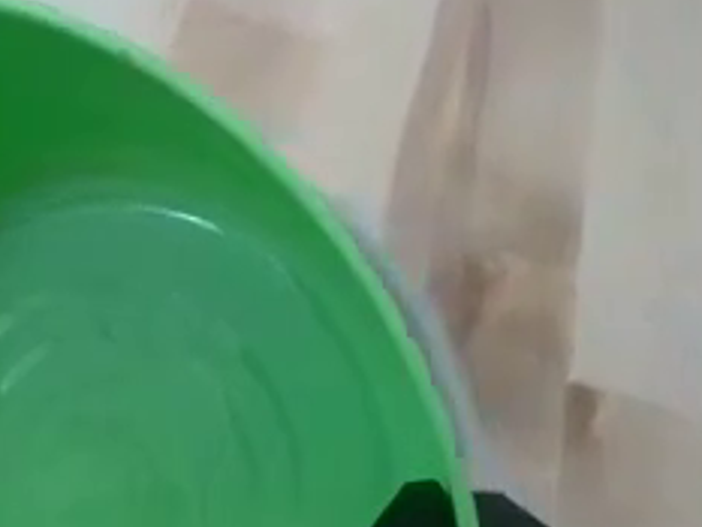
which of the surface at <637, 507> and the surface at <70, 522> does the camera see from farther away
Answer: The surface at <637, 507>
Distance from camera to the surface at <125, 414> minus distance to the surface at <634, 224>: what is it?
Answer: -17.5 centimeters
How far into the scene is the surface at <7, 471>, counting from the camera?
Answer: 13.7 centimeters
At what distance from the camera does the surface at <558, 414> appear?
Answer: 26.5 centimeters
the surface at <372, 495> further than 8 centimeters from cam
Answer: Yep
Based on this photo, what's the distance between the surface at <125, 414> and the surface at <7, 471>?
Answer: 2.0 centimeters
